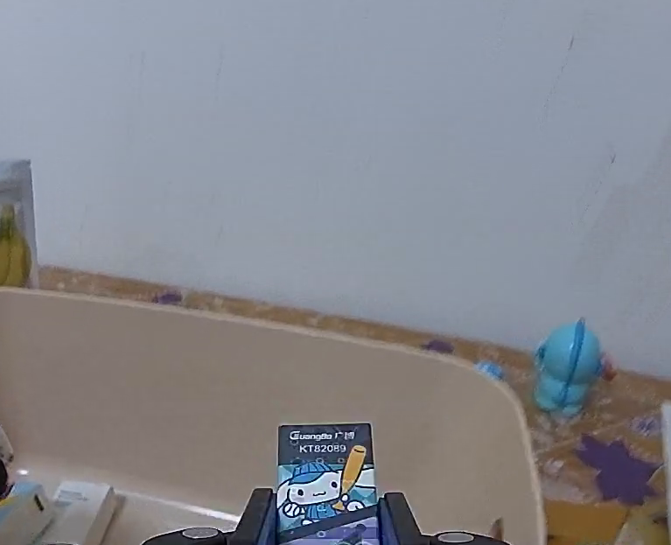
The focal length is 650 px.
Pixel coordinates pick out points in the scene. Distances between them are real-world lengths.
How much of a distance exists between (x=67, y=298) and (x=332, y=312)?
1.002 ft

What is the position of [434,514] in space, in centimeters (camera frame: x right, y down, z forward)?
(4.6, 11.1, 28.5)

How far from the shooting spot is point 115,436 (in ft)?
1.06

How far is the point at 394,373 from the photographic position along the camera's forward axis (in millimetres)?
281

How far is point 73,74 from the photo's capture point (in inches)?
22.12

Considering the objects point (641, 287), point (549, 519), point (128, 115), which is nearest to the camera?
point (549, 519)

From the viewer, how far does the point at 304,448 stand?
5.13 inches

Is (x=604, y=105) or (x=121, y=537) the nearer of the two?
(x=121, y=537)

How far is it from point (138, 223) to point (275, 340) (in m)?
0.36

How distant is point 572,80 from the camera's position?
1.527 feet

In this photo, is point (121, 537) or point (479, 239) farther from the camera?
point (479, 239)

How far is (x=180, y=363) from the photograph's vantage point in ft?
0.99

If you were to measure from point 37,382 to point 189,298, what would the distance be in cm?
26.3

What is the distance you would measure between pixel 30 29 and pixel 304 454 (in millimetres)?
583

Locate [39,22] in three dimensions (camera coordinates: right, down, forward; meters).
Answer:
(-0.279, -0.248, 0.551)

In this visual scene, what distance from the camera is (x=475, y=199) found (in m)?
0.52

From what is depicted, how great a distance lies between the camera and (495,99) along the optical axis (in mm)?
486

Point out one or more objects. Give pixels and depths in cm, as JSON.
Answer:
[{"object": "small cartoon box", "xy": [328, 513], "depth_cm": 11.6}, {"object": "blue figurine", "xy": [573, 373], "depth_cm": 43.3}]
